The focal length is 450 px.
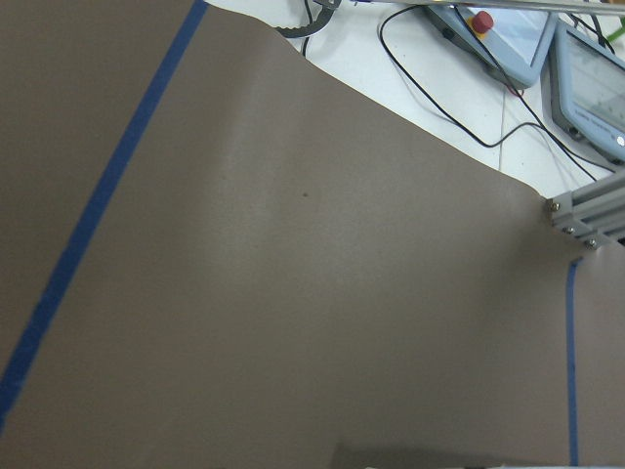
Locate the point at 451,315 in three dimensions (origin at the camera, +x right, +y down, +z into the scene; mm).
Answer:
(108, 61, 354)

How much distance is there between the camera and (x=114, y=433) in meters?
0.230

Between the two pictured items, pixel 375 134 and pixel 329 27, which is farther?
pixel 329 27

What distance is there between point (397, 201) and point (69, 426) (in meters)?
0.266

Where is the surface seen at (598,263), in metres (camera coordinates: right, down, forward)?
(0.291, 0.027, 0.462)

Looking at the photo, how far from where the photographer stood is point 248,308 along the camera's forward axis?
28.3 cm

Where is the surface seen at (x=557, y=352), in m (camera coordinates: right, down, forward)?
(0.212, 0.100, 0.393)

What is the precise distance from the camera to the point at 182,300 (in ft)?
0.875

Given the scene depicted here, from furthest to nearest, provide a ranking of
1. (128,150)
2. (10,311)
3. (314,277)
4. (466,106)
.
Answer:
(466,106) → (314,277) → (128,150) → (10,311)

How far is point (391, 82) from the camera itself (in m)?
0.570

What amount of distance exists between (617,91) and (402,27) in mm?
432

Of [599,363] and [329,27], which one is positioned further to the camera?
[329,27]

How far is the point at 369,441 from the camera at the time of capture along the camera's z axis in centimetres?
29.0

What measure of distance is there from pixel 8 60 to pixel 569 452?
48.4 cm

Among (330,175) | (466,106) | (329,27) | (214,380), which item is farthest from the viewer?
(466,106)

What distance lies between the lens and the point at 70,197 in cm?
25.7

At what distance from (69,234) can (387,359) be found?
21.5 centimetres

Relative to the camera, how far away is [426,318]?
34.2cm

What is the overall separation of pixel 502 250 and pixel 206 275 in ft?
0.871

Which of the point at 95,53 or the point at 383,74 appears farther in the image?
the point at 383,74

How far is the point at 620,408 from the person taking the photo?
40.7cm

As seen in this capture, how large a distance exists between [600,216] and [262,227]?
320mm

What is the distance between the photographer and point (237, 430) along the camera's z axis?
0.844 ft
